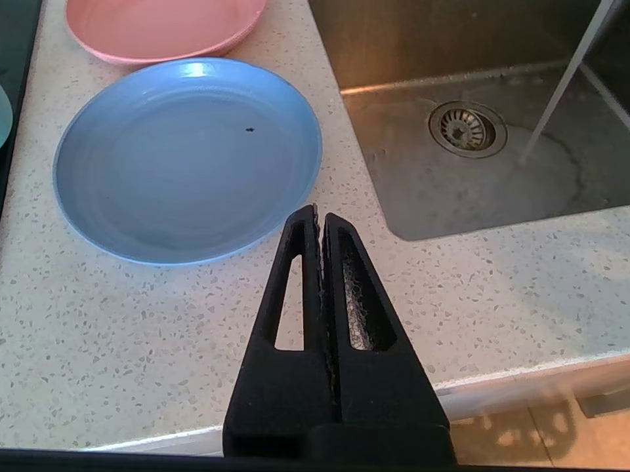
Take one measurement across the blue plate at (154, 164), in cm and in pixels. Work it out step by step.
Physical size ≈ 20.0 cm
Edges: (52, 175), (321, 148)
Apparent size = √((321 − 52)² + (175 − 148)²) = 270 px
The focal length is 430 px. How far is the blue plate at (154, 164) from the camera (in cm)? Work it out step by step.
Depth = focal length × physical size ÷ apparent size = 430 × 20.0 ÷ 270 = 31.9 cm
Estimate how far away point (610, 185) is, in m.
0.59
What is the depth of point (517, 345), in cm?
26.9
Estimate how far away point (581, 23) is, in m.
0.66
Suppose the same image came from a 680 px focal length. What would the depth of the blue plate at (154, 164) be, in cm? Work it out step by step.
Depth = focal length × physical size ÷ apparent size = 680 × 20.0 ÷ 270 = 50.4 cm
